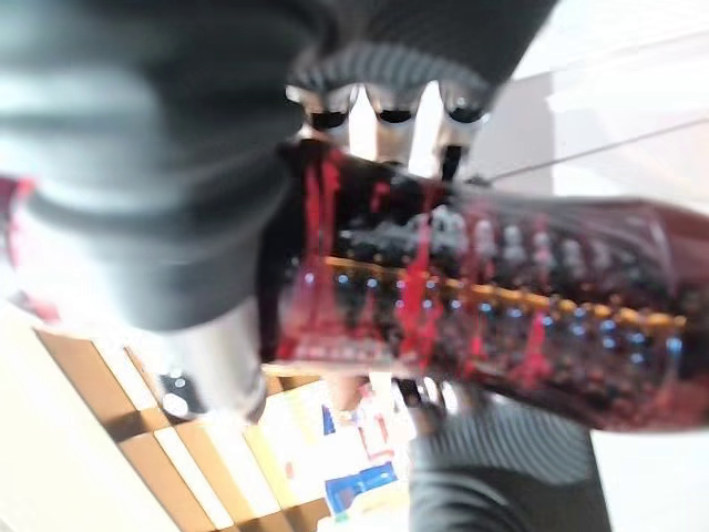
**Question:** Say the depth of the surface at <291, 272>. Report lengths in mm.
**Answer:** 83 millimeters

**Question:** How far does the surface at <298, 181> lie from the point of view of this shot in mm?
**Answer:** 82 millimeters

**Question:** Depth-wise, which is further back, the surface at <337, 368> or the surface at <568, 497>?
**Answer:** The surface at <568, 497>

